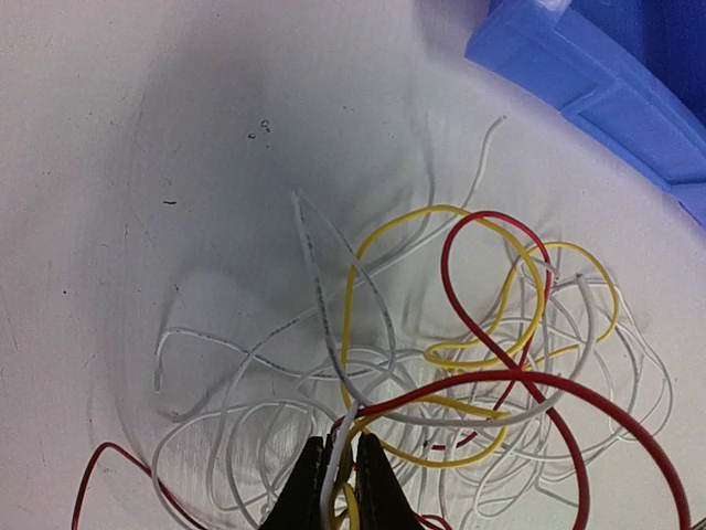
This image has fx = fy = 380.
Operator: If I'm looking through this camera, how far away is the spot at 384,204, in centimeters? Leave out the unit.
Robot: 12.7
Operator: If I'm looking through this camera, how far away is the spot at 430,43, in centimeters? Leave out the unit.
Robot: 12.8
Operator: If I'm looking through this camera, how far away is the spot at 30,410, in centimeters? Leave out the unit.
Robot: 10.6
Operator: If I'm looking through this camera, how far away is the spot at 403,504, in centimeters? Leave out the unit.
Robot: 6.1
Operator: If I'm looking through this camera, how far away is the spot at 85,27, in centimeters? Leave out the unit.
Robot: 10.4
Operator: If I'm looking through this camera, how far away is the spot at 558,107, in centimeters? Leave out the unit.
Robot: 11.0
